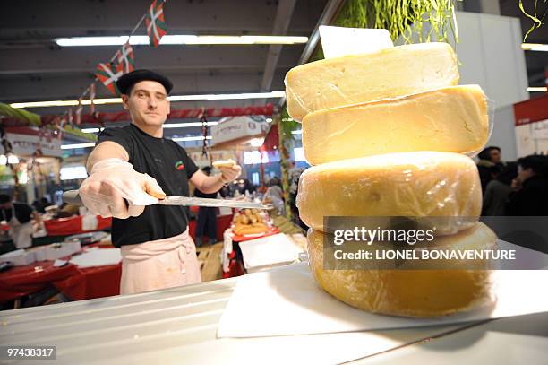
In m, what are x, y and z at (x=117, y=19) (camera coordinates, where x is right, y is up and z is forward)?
(-3.44, 3.59, 5.72)

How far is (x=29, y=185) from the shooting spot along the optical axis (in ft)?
41.5

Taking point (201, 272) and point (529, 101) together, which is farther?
point (201, 272)

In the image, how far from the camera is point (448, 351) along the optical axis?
47cm

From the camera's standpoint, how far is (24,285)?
9.62ft

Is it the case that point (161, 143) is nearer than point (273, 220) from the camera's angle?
Yes

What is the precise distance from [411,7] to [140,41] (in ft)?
18.7

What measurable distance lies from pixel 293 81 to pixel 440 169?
500 mm

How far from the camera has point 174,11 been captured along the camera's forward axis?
5910 millimetres

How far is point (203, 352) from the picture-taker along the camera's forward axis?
0.51 metres

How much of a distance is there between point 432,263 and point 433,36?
1.20 m

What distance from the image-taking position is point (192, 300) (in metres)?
0.78

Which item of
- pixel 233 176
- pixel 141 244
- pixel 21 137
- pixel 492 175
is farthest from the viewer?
pixel 21 137

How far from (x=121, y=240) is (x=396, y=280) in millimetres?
1543

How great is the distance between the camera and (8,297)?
9.43 feet

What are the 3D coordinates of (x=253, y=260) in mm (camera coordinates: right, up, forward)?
(-157, -606, 2023)

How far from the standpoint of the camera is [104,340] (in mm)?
591

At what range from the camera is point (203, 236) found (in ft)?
25.3

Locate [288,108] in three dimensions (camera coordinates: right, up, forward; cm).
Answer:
(5, 25, 89)

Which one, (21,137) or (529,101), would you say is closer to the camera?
(529,101)

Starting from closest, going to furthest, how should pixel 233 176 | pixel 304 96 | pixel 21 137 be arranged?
1. pixel 304 96
2. pixel 233 176
3. pixel 21 137

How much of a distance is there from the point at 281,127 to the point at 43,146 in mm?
7799

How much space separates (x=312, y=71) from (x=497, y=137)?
3.82 metres
